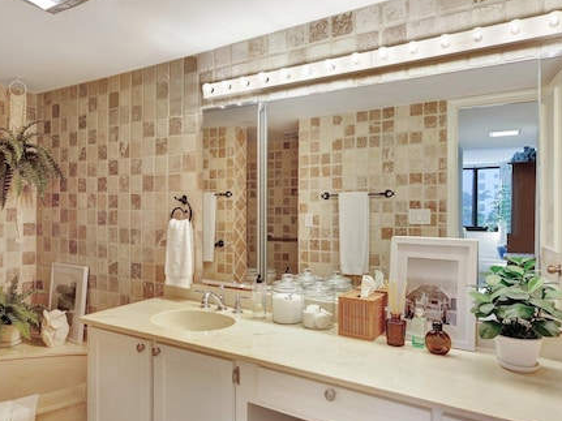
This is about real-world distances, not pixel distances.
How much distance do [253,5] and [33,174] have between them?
6.40 ft

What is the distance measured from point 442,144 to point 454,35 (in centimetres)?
43

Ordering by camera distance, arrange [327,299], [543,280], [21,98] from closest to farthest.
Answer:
[543,280]
[327,299]
[21,98]

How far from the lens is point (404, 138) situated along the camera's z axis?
5.57 feet

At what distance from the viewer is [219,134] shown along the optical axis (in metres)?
2.24

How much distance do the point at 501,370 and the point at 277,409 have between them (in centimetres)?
78

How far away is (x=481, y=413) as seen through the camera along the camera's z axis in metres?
1.02

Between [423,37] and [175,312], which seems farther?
[175,312]

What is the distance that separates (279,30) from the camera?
2.01 meters

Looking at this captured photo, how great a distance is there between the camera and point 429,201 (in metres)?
1.65

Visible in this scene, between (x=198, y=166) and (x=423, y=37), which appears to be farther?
(x=198, y=166)

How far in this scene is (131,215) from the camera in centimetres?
254

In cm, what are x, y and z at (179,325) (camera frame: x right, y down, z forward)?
(-55, 62, 205)

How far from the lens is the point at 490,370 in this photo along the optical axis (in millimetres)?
1297

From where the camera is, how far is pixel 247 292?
2116 millimetres

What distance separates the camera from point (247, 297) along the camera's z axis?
2.11 m

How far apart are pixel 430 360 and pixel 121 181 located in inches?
83.9

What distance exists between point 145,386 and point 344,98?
1.61 m

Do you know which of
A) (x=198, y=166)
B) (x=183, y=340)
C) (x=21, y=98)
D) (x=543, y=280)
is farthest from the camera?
(x=21, y=98)

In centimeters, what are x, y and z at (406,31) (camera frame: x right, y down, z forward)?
(54, -77, 170)

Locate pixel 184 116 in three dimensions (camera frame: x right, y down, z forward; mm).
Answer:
(-584, -566, 2334)

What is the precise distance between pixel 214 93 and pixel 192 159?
1.34 feet

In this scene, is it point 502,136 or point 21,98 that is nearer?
point 502,136
